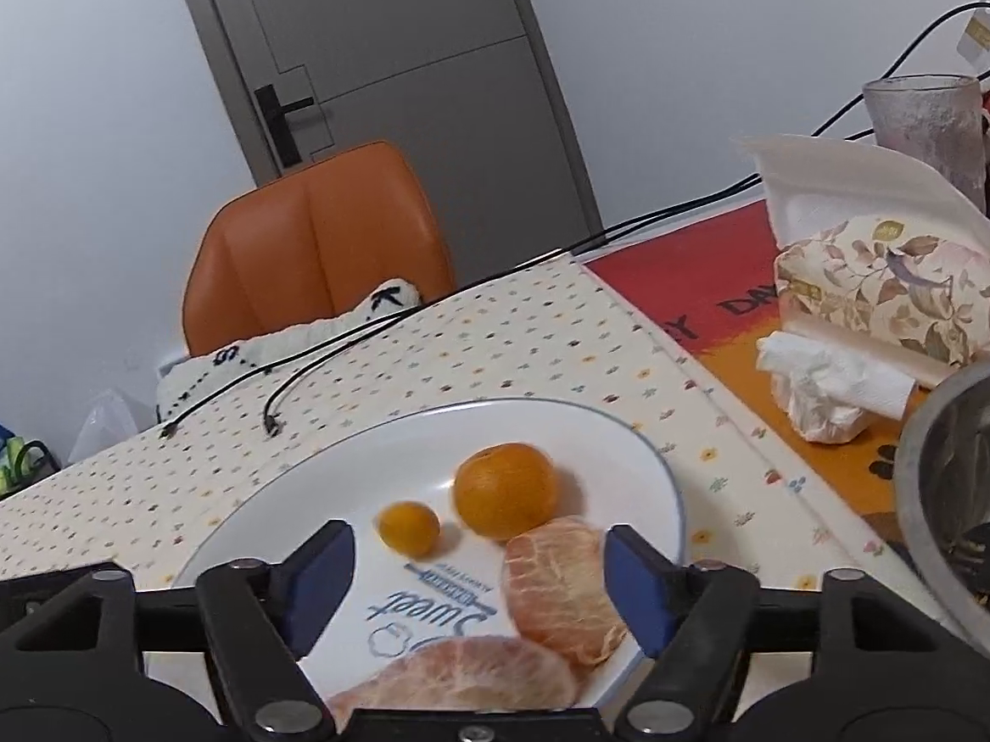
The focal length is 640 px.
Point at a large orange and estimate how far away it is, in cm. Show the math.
Position in the image: (502, 487)
Edges: (456, 511), (554, 469)
Span in pixels = √((554 - 456)² + (511 - 469)²) = 107 px
Real span ≈ 4.1 cm
Depth = focal length · real span / span in pixels = 640 · 4.1 / 107 = 24.5 cm
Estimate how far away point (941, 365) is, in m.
0.224
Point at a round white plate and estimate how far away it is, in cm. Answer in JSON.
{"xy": [399, 605], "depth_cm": 24.2}
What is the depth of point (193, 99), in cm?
148.9
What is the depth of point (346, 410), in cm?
44.4
